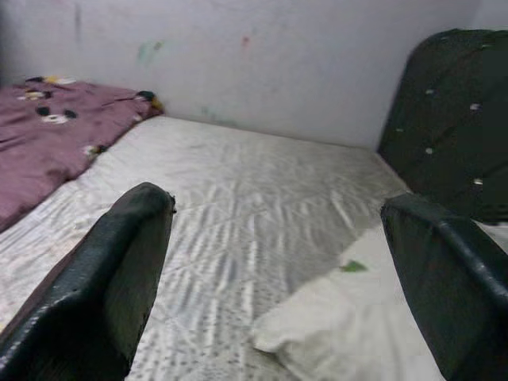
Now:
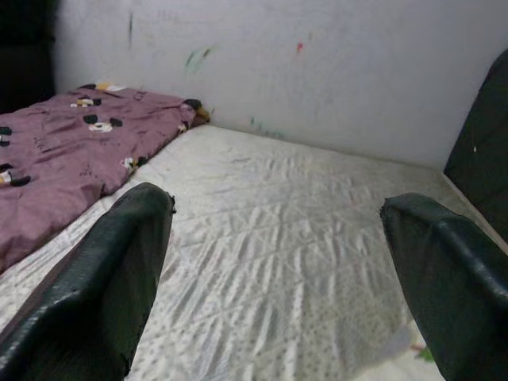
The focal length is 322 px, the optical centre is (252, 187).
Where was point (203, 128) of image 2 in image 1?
[158, 119]
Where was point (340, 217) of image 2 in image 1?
[288, 190]
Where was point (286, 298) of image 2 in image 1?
[242, 251]
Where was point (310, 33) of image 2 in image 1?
[254, 29]
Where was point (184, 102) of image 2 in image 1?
[138, 94]
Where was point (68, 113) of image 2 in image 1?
[17, 106]
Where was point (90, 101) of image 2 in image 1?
[40, 94]
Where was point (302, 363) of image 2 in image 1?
[257, 295]
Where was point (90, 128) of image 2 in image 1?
[43, 119]
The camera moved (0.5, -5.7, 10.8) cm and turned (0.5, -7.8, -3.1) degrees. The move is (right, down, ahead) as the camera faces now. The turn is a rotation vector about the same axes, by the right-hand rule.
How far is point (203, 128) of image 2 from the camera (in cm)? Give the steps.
Match in image 1: (158, 119)
Lens distortion: small
Without the rotation = (158, 119) rotated by (-0.5, 7.8, 3.1) degrees = (208, 120)
Disparity in y = 120 - 128 = -8 px, too small to triangulate
Estimated depth ≈ 135.0 cm
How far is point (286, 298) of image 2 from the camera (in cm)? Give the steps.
Match in image 1: (242, 251)
Lens distortion: small
Without the rotation = (242, 251) rotated by (-0.5, 7.8, 3.1) degrees = (282, 255)
Disparity in y = 255 - 298 = -43 px
Pixels from centre = 255 - 187 = 68 px
Depth = (focal length * move down - pixels from centre * move ahead) / disparity = (322 * (-5.7) - 68 * 10.8) / (-43) = (-1835.4 - 734.4) / (-43) = -2569.8 / (-43) = 59.8 cm
